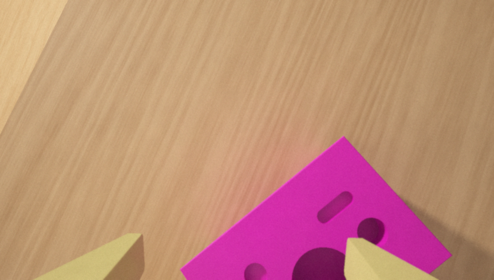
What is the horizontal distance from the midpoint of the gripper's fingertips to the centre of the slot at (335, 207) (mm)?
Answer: 41
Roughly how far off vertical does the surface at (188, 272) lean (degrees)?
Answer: 90
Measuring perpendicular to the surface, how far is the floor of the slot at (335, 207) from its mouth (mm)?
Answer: 4
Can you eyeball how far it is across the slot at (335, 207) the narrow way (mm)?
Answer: 7
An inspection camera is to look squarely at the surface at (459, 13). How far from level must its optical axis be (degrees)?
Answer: 90
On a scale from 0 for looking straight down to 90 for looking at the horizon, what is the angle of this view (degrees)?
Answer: 12
